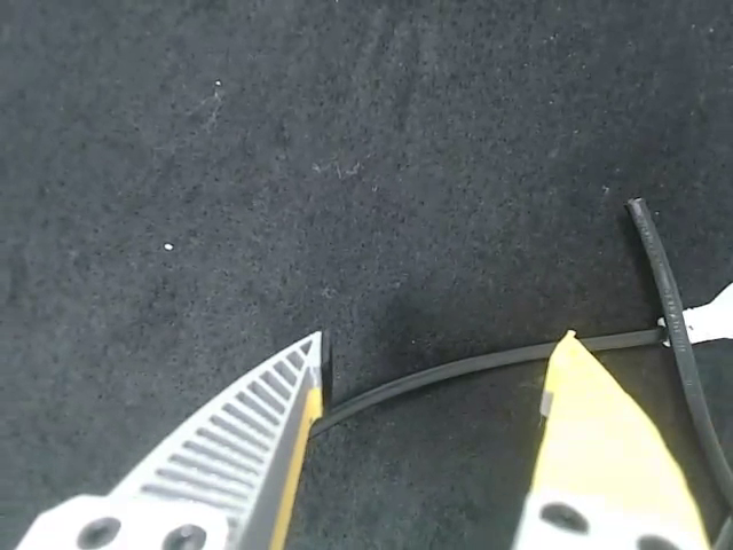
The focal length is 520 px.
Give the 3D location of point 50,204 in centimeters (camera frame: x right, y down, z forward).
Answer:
(-9.0, -1.9, 15.6)

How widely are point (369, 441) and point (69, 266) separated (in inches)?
4.11

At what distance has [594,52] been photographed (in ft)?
0.522

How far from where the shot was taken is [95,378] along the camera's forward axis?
157 millimetres

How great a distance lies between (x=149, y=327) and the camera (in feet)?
0.515

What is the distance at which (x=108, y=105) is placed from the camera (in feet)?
0.512

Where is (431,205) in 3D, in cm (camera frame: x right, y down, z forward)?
(2.3, -1.9, 15.8)

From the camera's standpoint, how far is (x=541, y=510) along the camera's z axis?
0.074m

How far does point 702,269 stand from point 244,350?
14.3cm

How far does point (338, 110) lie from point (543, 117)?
0.062 metres

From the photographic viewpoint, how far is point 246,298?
0.157m

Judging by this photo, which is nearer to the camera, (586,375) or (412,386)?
(586,375)

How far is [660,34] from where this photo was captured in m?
0.160

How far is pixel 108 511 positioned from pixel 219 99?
0.118 metres

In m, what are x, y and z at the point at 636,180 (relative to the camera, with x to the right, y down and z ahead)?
(0.086, -0.027, 0.160)

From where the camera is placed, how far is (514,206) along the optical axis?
159 mm

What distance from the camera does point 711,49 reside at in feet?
0.526

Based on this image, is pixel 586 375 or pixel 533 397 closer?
pixel 586 375

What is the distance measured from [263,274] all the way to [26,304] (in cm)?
7.1

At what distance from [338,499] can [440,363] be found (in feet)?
0.168

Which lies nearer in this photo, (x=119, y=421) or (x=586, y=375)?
(x=586, y=375)
